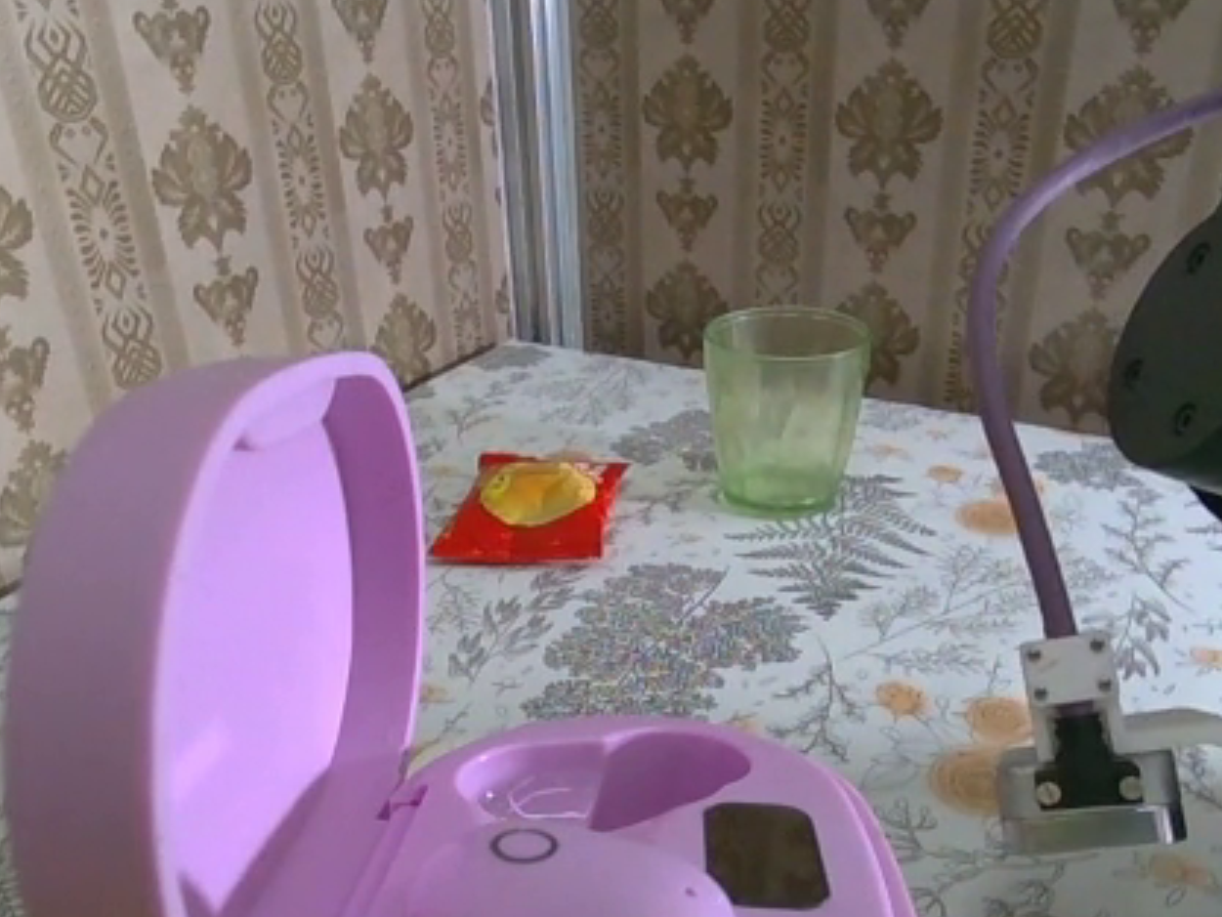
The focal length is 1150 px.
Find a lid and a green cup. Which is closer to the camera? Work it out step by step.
Lid: at (218, 631), depth ≈ 7.8 cm
Green cup: at (783, 367), depth ≈ 53.8 cm
Compare the depths: 7.8 < 53.8
Closer to the camera: lid
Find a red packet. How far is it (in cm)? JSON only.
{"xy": [534, 508], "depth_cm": 57.7}
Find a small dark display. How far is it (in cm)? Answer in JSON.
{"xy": [763, 845], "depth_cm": 8.3}
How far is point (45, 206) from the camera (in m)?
0.54
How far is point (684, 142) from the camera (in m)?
0.79
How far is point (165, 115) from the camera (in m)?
0.59
